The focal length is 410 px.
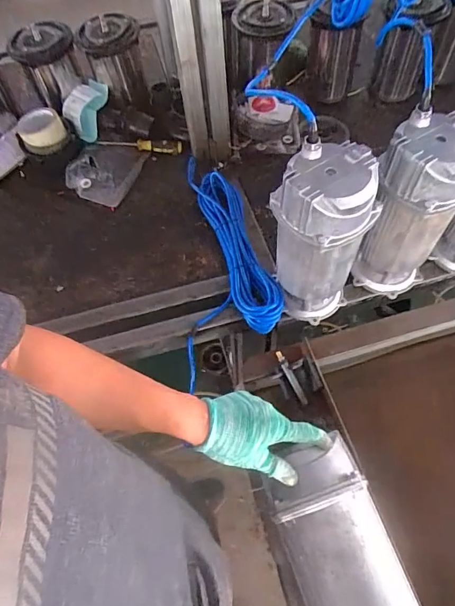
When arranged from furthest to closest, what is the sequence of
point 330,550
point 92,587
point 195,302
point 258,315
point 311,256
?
point 195,302 > point 258,315 > point 311,256 > point 330,550 > point 92,587

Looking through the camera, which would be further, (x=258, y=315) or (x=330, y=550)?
(x=258, y=315)

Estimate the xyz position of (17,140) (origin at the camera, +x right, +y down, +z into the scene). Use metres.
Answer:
(-0.483, -0.372, 0.947)

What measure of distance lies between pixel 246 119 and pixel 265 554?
1.260 m

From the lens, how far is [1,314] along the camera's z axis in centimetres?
39.7

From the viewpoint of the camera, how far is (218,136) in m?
0.938

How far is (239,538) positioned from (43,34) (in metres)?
1.483

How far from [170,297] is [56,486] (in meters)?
0.555

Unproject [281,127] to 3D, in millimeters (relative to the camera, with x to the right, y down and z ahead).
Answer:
(126, -413, 968)

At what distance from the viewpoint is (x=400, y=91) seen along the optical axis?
1015 millimetres

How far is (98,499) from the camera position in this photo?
289 mm

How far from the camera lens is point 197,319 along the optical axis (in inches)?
30.10

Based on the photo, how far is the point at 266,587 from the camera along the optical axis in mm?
1259

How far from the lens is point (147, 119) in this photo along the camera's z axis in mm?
1008

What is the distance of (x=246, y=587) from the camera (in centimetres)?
126.4

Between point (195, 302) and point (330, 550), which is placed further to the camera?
point (195, 302)

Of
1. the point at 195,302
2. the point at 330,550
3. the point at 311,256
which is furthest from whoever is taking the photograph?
the point at 195,302

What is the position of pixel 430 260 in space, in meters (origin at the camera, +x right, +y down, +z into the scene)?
(0.390, -0.081, 0.792)

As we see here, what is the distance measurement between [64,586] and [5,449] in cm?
8.5

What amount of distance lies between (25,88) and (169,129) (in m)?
0.539

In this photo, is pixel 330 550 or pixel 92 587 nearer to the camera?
pixel 92 587

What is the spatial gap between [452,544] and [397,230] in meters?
0.573

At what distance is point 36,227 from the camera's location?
0.957 meters
